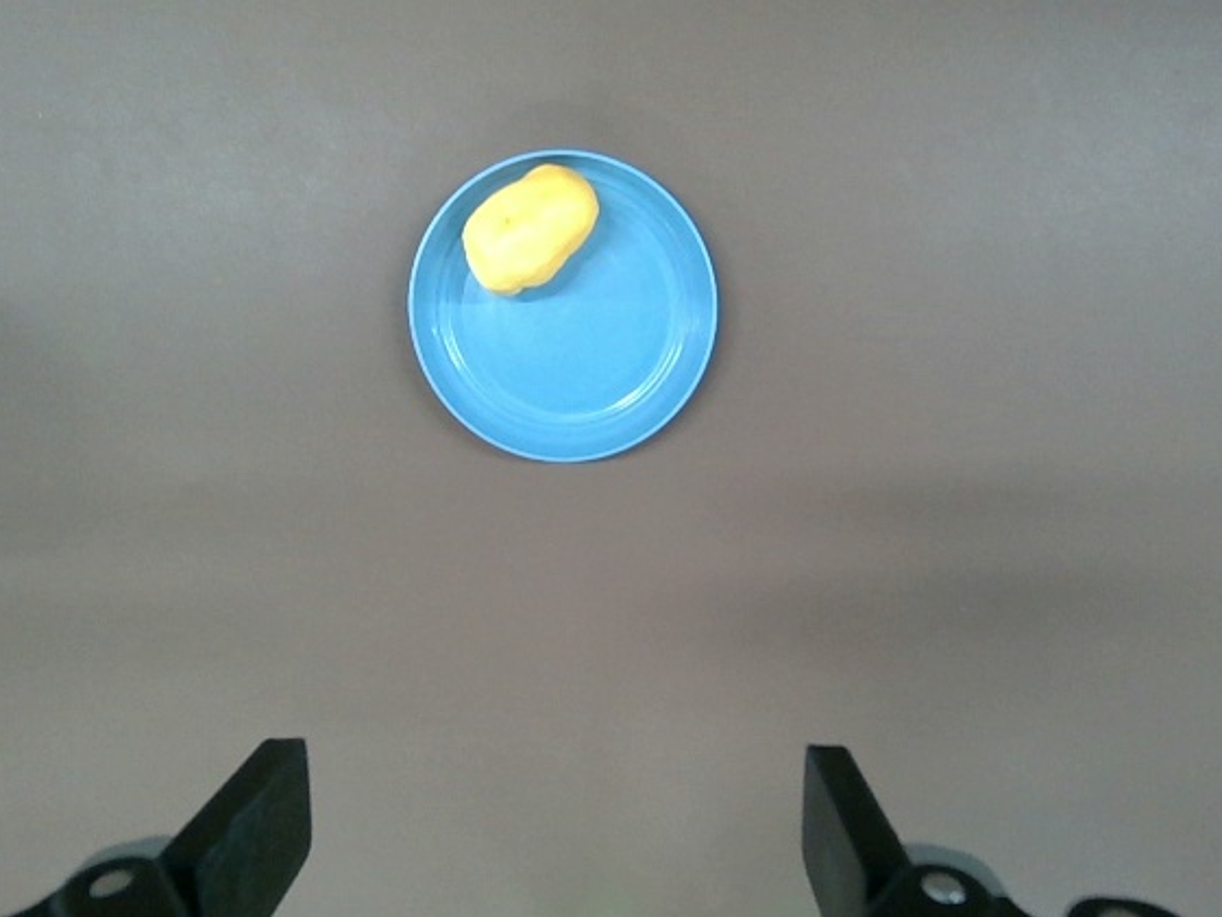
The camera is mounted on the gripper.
[INFO] the plate seen at (573, 369) est. width: 20.0 centimeters.
[INFO] depth of the plate seen at (573, 369): 56.7 centimeters.
